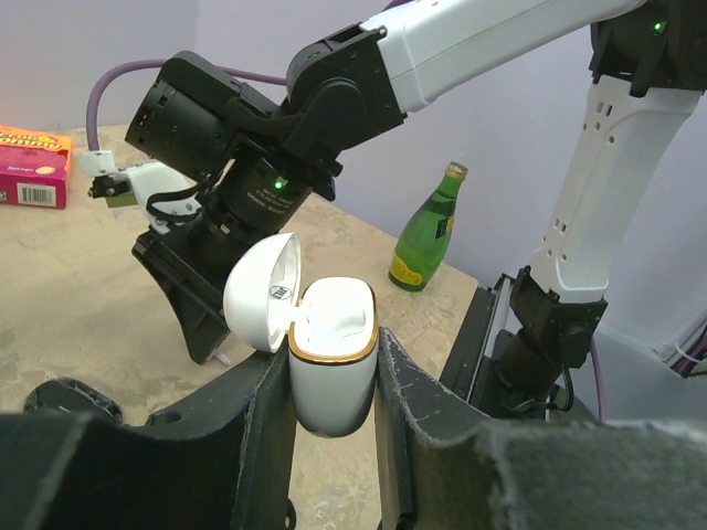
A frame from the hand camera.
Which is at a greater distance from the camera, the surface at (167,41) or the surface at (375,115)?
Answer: the surface at (167,41)
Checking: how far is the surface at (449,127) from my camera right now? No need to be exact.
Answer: roughly 71 centimetres
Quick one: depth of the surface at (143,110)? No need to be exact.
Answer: roughly 25 centimetres
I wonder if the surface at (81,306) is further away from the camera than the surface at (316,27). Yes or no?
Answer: no
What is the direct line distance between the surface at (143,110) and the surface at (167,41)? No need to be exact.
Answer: roughly 67 centimetres
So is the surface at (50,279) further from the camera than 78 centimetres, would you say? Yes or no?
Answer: no
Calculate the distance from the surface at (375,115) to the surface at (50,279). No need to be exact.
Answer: roughly 36 centimetres
